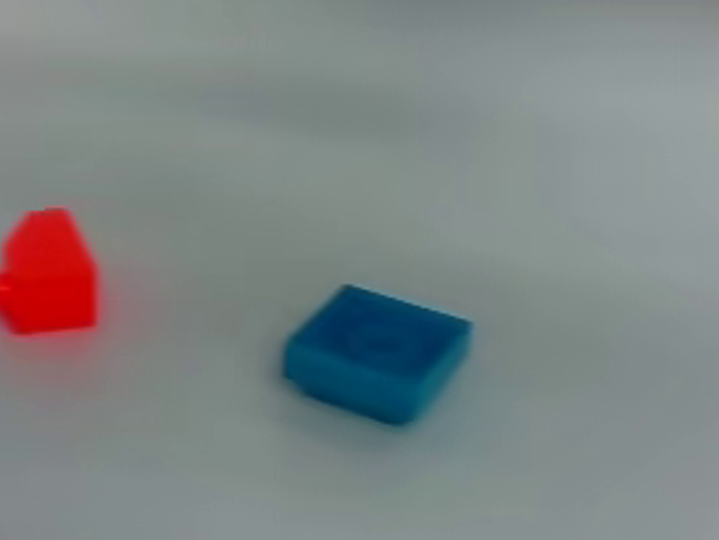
- Between the point at column 280, row 401 and the point at column 98, row 80, what's the distance? (Unit: centimeters)
= 18.1
- Say the depth of the point at column 701, row 459. (Unit: centimeters)
= 34.0
- Is the point at column 451, row 346 at a shallower depth than the point at column 196, row 90?
= Yes.
- Compute the norm of the vector from the point at column 167, row 209 to the point at column 451, row 346. (Unit: centimeters)
= 10.7
